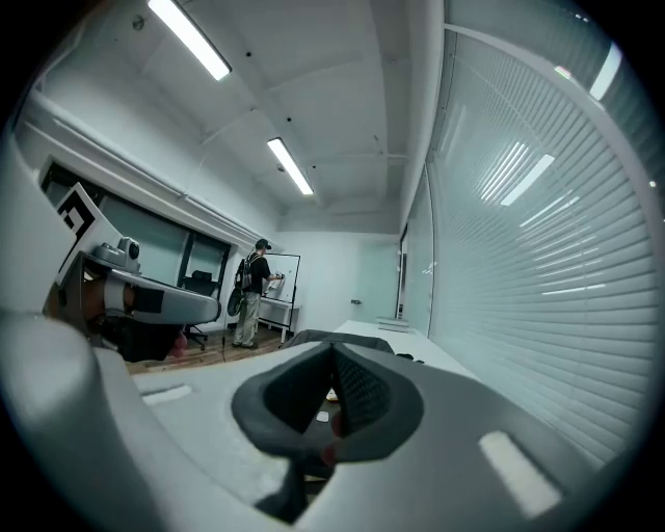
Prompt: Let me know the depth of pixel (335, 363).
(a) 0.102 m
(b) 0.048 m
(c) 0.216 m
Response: (a)

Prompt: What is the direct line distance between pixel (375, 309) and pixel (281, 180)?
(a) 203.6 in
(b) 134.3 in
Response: (b)

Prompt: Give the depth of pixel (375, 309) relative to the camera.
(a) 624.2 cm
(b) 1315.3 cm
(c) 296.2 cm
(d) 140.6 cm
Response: (c)

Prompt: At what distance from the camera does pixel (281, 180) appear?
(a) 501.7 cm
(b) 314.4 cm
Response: (b)

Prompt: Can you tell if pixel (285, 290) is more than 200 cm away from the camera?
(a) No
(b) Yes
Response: (b)

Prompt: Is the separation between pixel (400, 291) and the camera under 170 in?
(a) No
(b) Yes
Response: (b)

